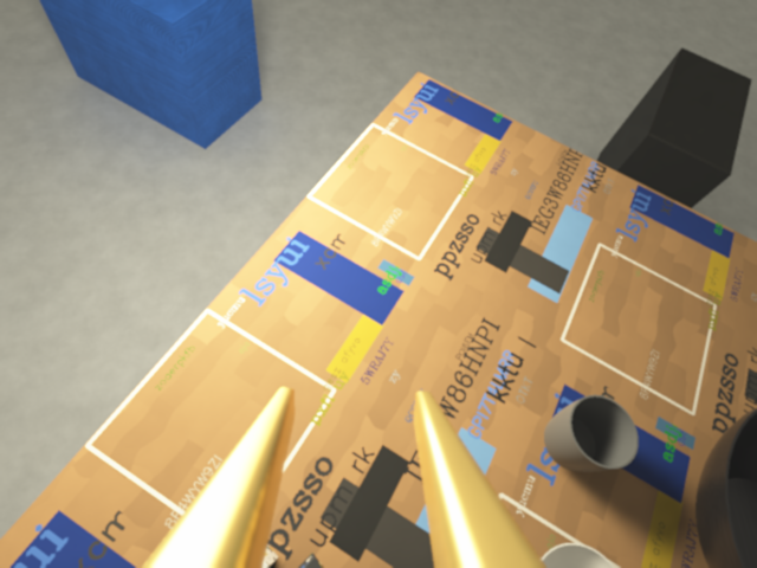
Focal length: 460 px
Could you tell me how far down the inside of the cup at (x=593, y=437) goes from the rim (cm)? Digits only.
5.5
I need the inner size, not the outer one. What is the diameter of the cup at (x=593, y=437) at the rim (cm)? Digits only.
5.7
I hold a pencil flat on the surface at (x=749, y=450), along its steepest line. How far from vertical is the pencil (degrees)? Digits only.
38
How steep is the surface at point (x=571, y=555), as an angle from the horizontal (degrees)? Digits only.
49
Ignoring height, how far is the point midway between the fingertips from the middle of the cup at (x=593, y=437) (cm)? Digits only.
23.8
